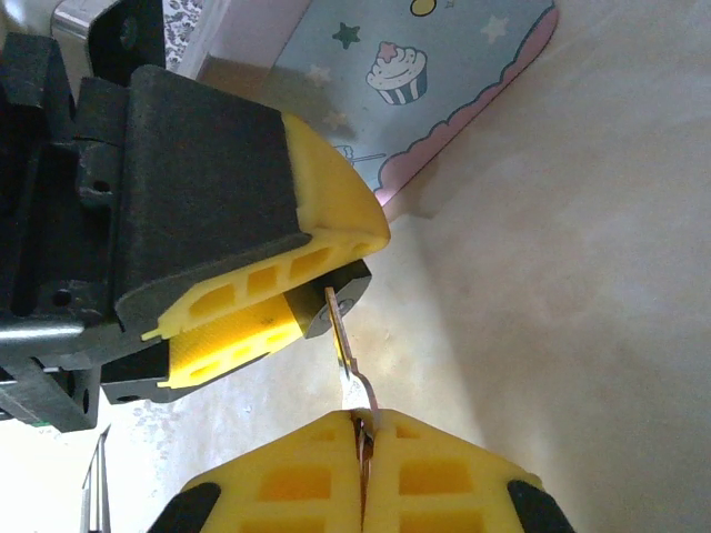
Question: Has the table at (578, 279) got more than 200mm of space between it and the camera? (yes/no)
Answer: No.

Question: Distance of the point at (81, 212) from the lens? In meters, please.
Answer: 0.084

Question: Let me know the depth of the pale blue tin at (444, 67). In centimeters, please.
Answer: 11.9

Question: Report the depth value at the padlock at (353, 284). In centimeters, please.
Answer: 11.8

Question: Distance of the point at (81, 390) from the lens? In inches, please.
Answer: 4.3

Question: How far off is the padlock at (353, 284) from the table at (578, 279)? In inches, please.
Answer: 2.1

